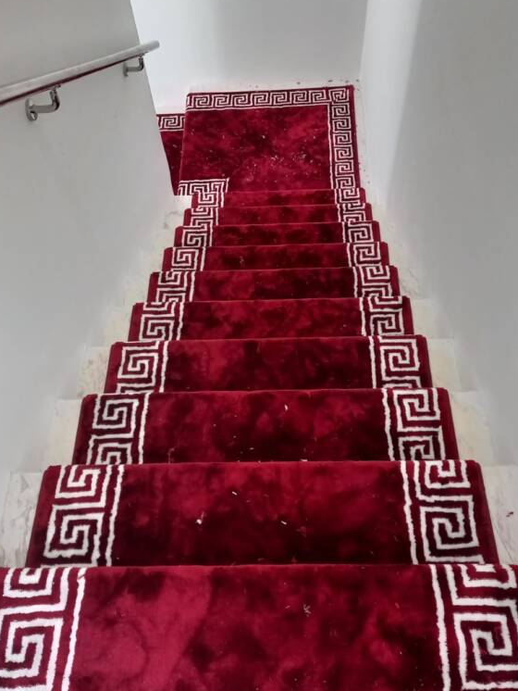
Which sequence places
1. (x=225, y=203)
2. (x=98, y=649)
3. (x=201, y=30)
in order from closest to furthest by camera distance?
(x=98, y=649)
(x=225, y=203)
(x=201, y=30)

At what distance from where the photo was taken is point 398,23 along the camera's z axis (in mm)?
2686

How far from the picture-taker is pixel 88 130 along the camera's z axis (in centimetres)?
184

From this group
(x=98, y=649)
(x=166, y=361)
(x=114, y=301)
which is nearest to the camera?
(x=98, y=649)

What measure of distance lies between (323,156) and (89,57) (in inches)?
98.0

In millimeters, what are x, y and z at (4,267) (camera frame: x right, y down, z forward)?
(-574, -176, 1274)

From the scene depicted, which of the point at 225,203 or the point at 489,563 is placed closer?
the point at 489,563

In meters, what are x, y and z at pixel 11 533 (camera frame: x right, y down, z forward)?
(-0.53, 0.40, 1.20)

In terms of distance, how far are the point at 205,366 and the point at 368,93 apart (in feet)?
9.96

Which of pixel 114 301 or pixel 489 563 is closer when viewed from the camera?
pixel 489 563

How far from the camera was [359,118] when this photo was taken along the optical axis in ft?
13.9

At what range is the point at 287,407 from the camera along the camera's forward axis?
1400 millimetres

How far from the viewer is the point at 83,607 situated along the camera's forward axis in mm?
989

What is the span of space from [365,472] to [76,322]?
988mm

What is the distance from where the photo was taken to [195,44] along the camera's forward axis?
4.40 metres

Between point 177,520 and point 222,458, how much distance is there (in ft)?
0.77

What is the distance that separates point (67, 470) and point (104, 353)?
22.7 inches

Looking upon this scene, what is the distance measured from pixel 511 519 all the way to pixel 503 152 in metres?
0.82

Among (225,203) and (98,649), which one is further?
(225,203)

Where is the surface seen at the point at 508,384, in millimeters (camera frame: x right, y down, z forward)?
(570, 90, 1275)

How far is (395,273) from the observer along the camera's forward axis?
224cm

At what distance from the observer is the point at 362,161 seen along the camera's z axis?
3975 mm

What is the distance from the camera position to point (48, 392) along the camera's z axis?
148 cm
